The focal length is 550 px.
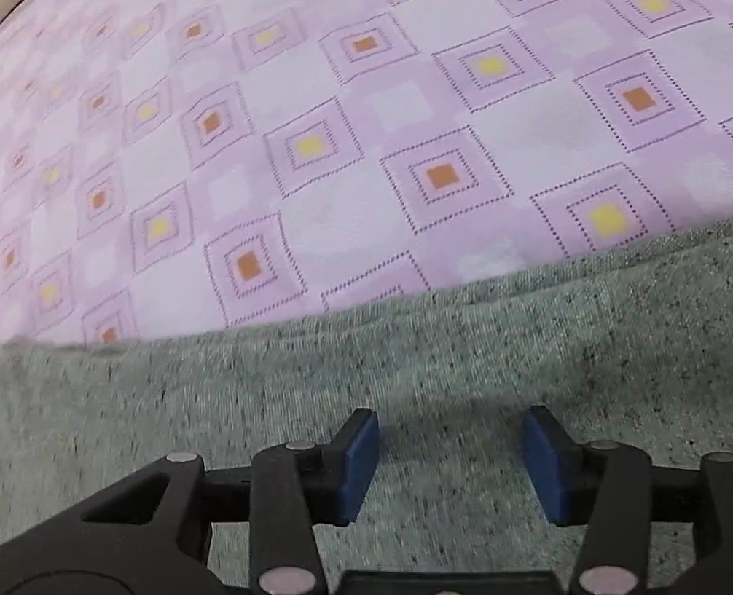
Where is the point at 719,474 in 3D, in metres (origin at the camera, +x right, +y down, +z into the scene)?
(0.060, 0.031, 0.077)

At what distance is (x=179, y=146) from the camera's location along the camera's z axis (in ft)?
0.790

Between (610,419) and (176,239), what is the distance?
0.581 feet

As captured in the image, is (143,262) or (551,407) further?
(143,262)

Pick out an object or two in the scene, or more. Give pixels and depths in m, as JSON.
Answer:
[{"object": "purple patterned bedspread", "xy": [446, 39], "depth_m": 0.218}]

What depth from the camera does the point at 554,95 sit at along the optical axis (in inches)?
7.33

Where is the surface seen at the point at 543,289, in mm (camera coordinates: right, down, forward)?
(53, -2, 158)

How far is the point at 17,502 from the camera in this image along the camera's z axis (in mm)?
203

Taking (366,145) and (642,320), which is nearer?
(642,320)

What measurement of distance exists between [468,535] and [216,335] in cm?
10.8

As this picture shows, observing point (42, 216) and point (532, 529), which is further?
point (42, 216)

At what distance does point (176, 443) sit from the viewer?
0.586ft

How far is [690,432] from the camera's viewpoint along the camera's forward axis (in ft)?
0.431

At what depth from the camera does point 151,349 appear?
197mm

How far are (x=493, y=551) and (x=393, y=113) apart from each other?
0.162 m

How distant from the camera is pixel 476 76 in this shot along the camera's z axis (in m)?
0.202

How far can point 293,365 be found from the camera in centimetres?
17.3

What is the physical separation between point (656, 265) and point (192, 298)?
165 millimetres
